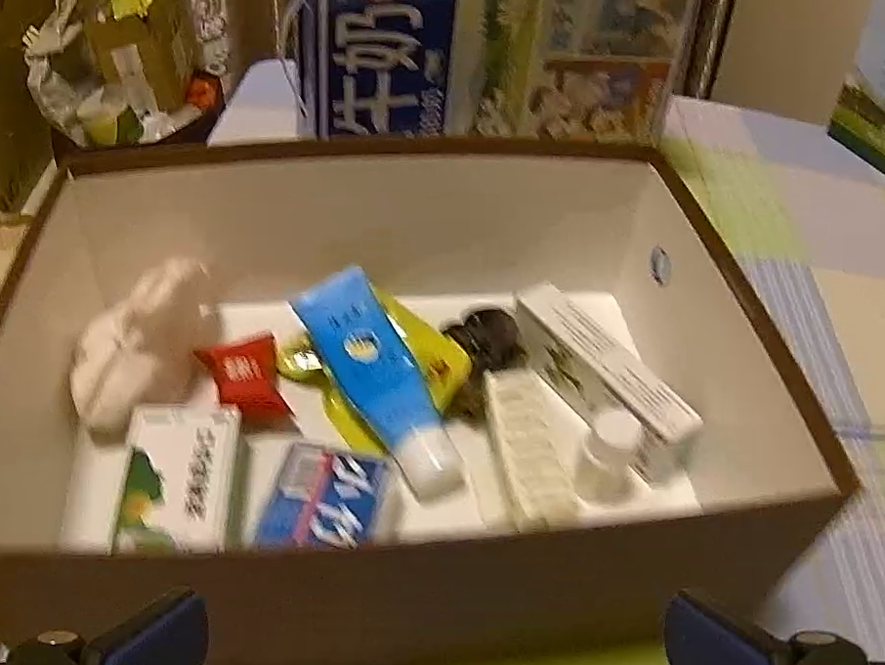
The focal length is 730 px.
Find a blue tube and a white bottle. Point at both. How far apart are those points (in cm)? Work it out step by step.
Blue tube: pixel (355, 338), depth ≈ 39.8 cm
White bottle: pixel (604, 463), depth ≈ 34.9 cm
Difference across the image ≈ 14.2 cm
Depth difference = 39.8 - 34.9 = 4.9 cm
Total distance = sqrt(difference across the image^2 + depth difference^2) = sqrt(14.2^2 + 4.9^2) = 15.0 cm
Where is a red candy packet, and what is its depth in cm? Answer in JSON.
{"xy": [240, 366], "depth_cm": 38.0}
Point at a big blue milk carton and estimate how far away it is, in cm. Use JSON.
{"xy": [495, 12], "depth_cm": 42.5}
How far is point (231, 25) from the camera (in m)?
1.500
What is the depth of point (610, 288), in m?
0.474
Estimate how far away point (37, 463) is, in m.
0.312
